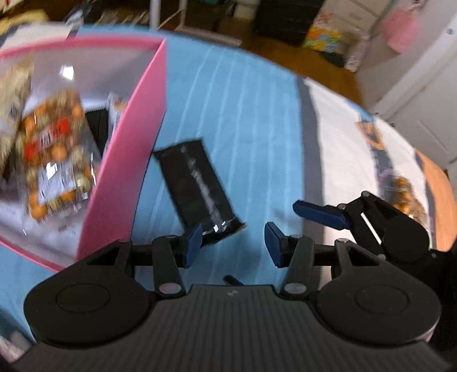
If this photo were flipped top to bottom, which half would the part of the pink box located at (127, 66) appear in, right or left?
left
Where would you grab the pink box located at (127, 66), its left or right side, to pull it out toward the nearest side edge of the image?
left
